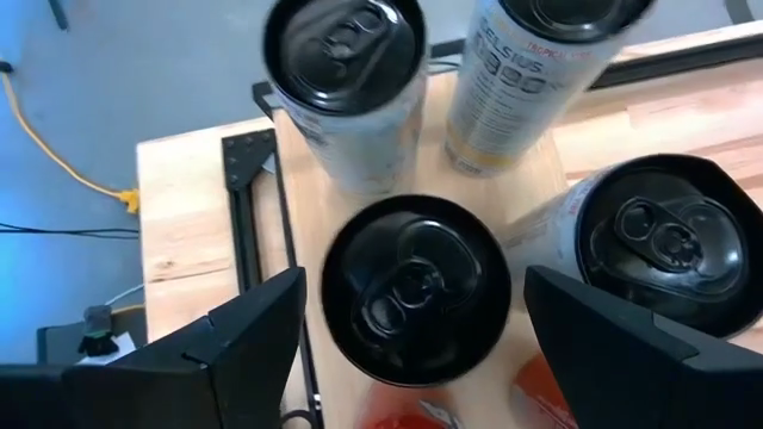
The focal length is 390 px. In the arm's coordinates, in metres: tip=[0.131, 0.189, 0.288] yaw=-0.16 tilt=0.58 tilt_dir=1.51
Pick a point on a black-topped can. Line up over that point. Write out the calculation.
Black-topped can: pixel (417, 281)
Spot straight below the gripper: (419, 285)
Gap right in the image ≈ -0.001 m
Gap up in the image ≈ 0.001 m
Image right, in the arm's axes = (cos(yaw), sin(yaw)) = (cos(-0.16), sin(-0.16)) = (0.987, -0.159)
Image up, in the arm's axes = (-sin(yaw), cos(yaw)) = (0.159, 0.987)
Move = gap right × image right + gap up × image up = -0.001 × (0.987, -0.159) + 0.001 × (0.159, 0.987) = (-0.001, 0.001) m
New position = tip + move = (0.131, 0.189) + (-0.001, 0.001) = (0.130, 0.190) m
Distance to move = √((-0.001)² + 0.001²) = 0.001 m
Already lined up (within 0.02 m)? 0.001 < 0.02, so yes
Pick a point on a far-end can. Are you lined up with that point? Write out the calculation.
Far-end can: pixel (346, 49)
Spot straight below the gripper: (419, 285)
Gap right in the image ≈ -0.022 m
Gap up in the image ≈ 0.075 m
Image right, in the arm's axes = (cos(yaw), sin(yaw)) = (cos(-0.16), sin(-0.16)) = (0.987, -0.159)
Image up, in the arm's axes = (-sin(yaw), cos(yaw)) = (0.159, 0.987)
Move = gap right × image right + gap up × image up = -0.022 × (0.987, -0.159) + 0.075 × (0.159, 0.987) = (-0.010, 0.078) m
New position = tip + move = (0.131, 0.189) + (-0.010, 0.078) = (0.121, 0.267) m
Distance to move = √((-0.010)² + 0.078²) = 0.079 m
Lined up (within 0.02 m)? 0.079 ≥ 0.02, so no
